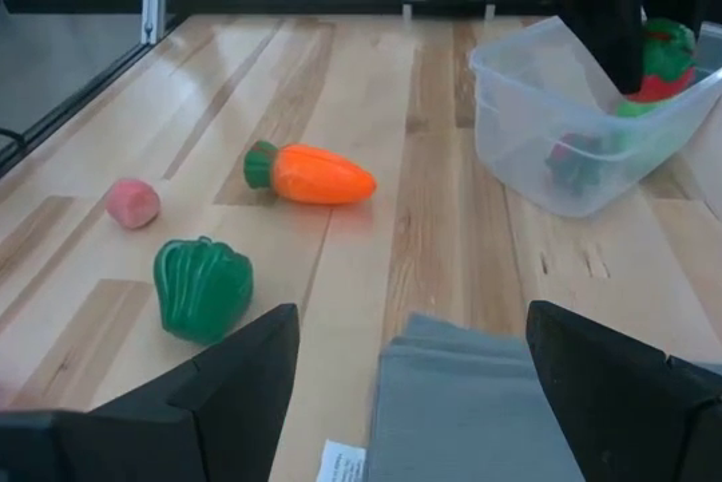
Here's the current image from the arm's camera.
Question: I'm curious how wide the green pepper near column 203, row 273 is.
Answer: 4.7 centimeters.

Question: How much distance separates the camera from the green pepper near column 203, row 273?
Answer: 21.8 centimeters.

